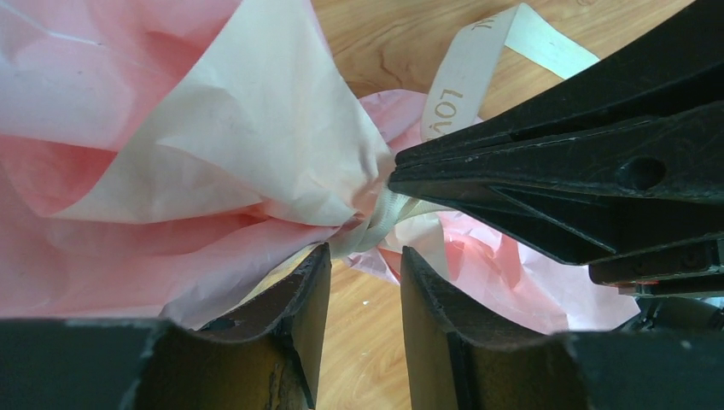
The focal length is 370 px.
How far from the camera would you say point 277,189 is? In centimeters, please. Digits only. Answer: 11.1
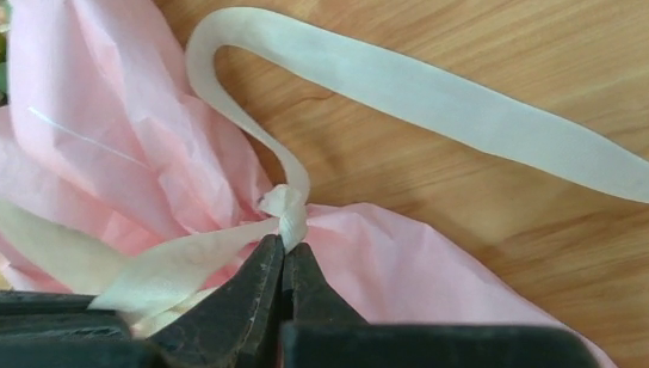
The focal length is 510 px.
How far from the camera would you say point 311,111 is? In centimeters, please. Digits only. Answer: 24.6
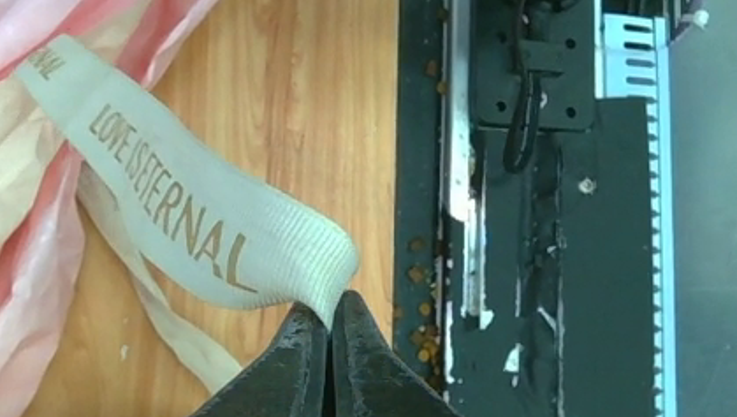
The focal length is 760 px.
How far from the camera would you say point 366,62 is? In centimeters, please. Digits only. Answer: 42.3
